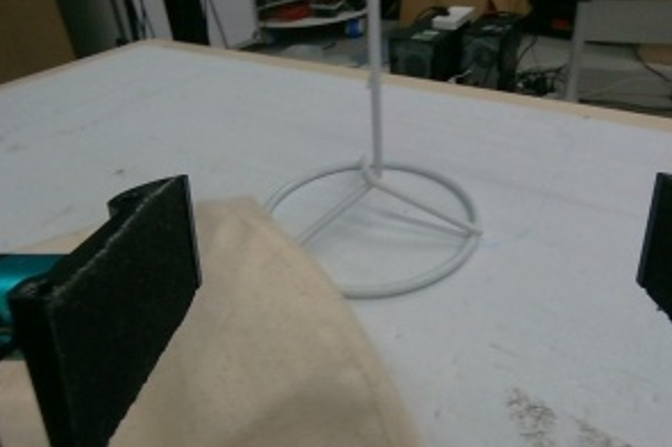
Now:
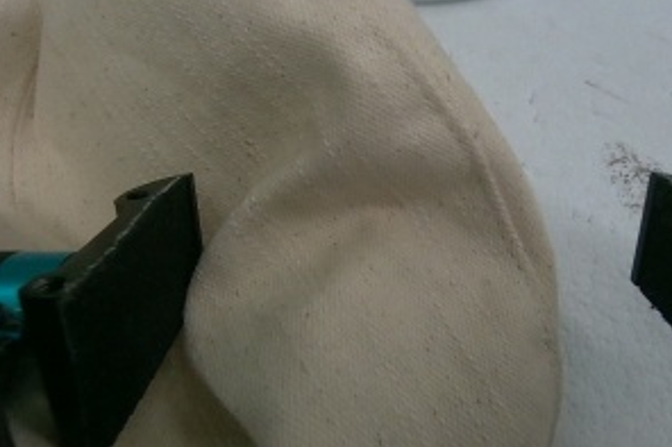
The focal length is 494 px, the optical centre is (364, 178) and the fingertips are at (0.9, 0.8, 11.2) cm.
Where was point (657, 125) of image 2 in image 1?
[541, 372]
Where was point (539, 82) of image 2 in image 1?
[458, 348]
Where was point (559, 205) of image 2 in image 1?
[474, 438]
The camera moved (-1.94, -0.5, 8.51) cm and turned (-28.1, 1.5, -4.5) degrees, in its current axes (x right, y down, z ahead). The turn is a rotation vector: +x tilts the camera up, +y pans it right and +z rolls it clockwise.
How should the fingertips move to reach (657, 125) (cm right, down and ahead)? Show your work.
In image 1: (541, 372)
Lens distortion: small
Without the rotation = (541, 372) rotated by (28.1, -1.5, 4.5) degrees = (510, 132)
Disparity in x = 510 - 657 = -147 px
Pixels from centre = 510 - 364 = 146 px
Depth = (focal length × move right - pixels from centre × move ahead) / disparity = (494 × (-1.94) - 146 × 8.51) / (-147) = (-958.36 - 1242.46) / (-147) = -2200.82 / (-147) = 15.0 cm
Right of the camera = (x - centre x) × depth / focal length = (657 - 364) × 15.0 / 494 = 8.9 cm
Down from the camera = (y - centre y) × depth / focal length = (125 - 178) × 15.0 / 494 = -1.6 cm
From the fingertips = (right, down, depth) - fingertips = (8.9, -1.6, 15.0) - (0.9, 0.8, 11.2) = (8.0, -2.4, 3.8) cm
Between the fingers? no
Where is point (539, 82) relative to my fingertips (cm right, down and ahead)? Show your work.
In image 1: (458, 348)
Lens distortion: small
Without the rotation = (458, 348) rotated by (28.1, -1.5, 4.5) degrees = (437, 105)
Disparity in x = 437 - 539 = -102 px
Pixels from centre = 437 - 364 = 73 px
Depth = (focal length × move right - pixels from centre × move ahead) / disparity = (494 × (-1.94) - 73 × 8.51) / (-102) = (-958.36 - 621.23) / (-102) = -1579.59 / (-102) = 15.5 cm
Right of the camera = (x - centre x) × depth / focal length = (539 - 364) × 15.5 / 494 = 5.5 cm
Down from the camera = (y - centre y) × depth / focal length = (82 - 178) × 15.5 / 494 = -3.0 cm
From the fingertips = (right, down, depth) - fingertips = (5.5, -3.0, 15.5) - (0.9, 0.8, 11.2) = (4.6, -3.8, 4.3) cm
Between the fingers? no
